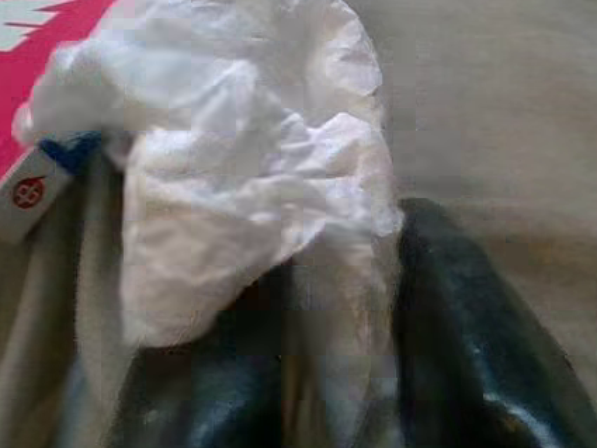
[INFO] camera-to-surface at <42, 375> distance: 0.102 metres
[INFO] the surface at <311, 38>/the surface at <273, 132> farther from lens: the surface at <311, 38>
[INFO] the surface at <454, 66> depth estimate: 0.117 metres
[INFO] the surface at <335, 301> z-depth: 0.075 metres
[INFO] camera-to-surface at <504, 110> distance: 0.111 metres
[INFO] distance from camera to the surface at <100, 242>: 0.106 metres
